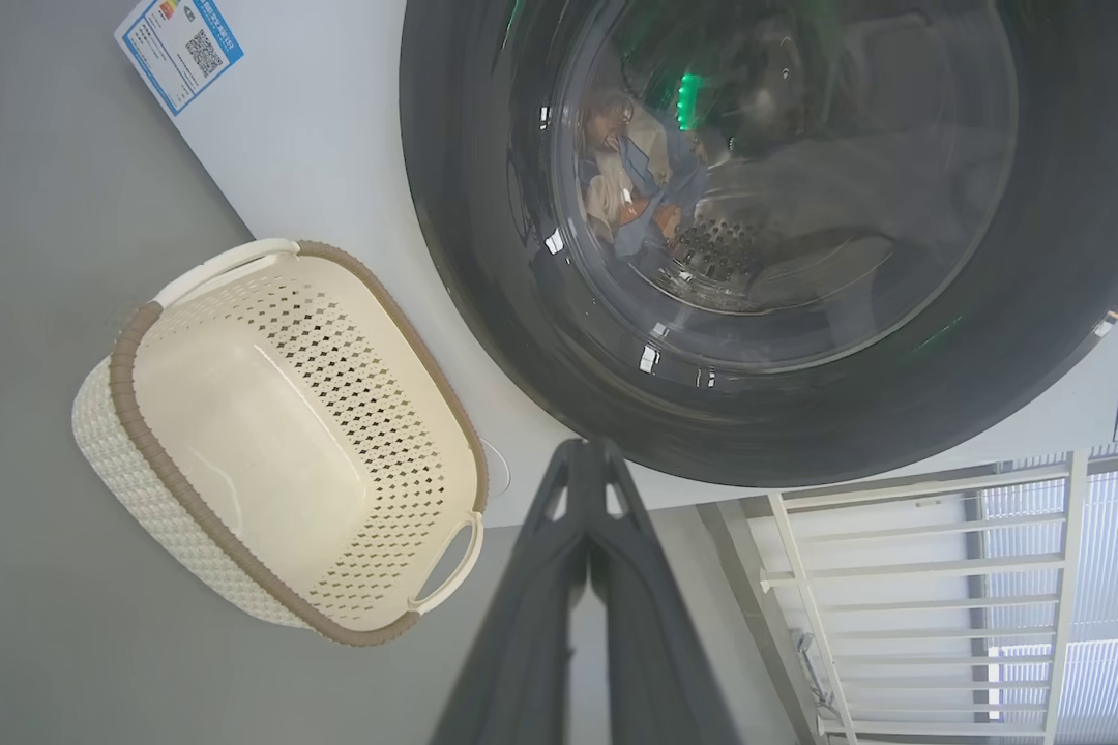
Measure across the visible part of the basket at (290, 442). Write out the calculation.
Real span ~ 27.9 cm
Edge pixels: (166, 289), (428, 610)
Span in pixels = sqrt((428 - 166)**2 + (610 - 289)**2) = 414 px
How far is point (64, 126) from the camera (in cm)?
34.7
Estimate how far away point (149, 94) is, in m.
0.41
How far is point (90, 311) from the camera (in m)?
0.34
